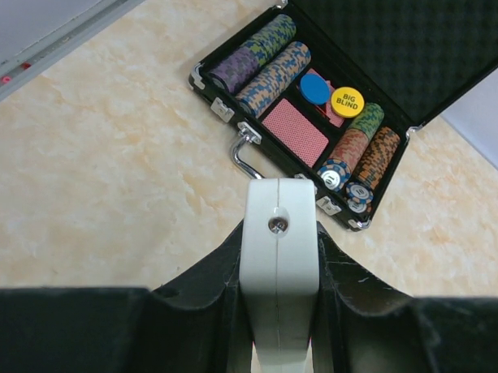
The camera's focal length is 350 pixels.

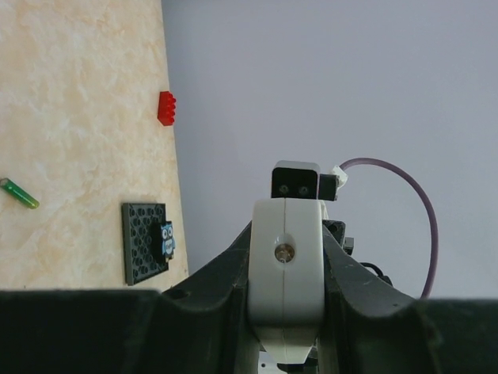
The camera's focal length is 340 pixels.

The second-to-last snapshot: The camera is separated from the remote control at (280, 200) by 9.7 cm.
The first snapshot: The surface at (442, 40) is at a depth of 47.8 cm.
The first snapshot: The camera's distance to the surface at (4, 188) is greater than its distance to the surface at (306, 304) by 25.2 cm.
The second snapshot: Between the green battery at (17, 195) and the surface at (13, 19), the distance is 18.8 cm.
